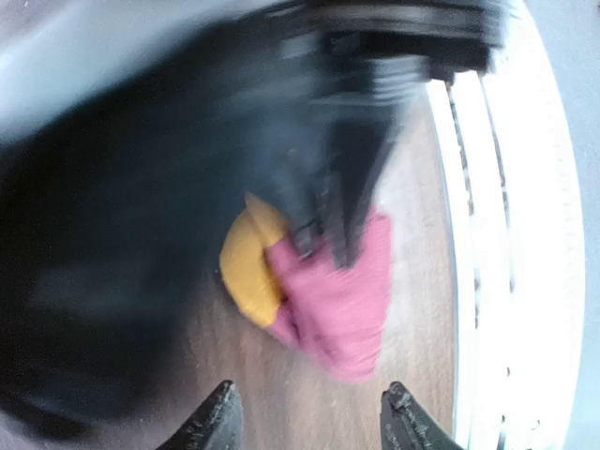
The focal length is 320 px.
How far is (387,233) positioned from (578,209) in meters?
0.176

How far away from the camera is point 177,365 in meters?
0.148

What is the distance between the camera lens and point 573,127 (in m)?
0.180

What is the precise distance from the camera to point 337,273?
127mm

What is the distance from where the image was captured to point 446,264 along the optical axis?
167mm

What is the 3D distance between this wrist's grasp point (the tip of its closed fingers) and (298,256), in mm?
57

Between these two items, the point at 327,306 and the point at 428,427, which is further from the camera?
the point at 327,306

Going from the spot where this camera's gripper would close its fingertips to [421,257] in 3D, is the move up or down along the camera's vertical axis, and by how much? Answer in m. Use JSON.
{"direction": "up", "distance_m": 0.040}

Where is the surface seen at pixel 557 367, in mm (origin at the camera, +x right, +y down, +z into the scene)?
(195, 104, 178)

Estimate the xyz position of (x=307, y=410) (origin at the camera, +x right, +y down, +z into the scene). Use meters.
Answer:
(-0.001, 0.097, 0.157)

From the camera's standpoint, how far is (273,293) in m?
0.138

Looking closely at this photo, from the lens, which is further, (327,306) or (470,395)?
(470,395)

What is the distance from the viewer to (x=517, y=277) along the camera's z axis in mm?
173

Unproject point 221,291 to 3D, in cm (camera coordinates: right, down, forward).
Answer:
(-4.3, 2.8, 15.2)

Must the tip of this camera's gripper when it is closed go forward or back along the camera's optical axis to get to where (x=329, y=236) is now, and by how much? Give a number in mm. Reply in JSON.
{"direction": "forward", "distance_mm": 23}

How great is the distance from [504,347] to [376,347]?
4.37 inches

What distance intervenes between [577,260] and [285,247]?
0.219 meters

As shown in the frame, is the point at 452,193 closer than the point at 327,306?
No

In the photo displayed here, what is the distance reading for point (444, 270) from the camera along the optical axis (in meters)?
0.167

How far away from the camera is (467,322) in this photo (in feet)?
0.554

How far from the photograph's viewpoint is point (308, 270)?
0.421 feet

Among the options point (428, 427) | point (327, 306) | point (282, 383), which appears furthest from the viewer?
point (282, 383)

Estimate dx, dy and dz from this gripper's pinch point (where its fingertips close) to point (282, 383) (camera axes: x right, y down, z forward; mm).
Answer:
(-15, 27, 62)

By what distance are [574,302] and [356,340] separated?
191 millimetres

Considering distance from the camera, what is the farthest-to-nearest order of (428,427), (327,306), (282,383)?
(282,383)
(327,306)
(428,427)

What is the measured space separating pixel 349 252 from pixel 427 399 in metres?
0.121

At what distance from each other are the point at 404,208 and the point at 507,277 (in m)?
0.086
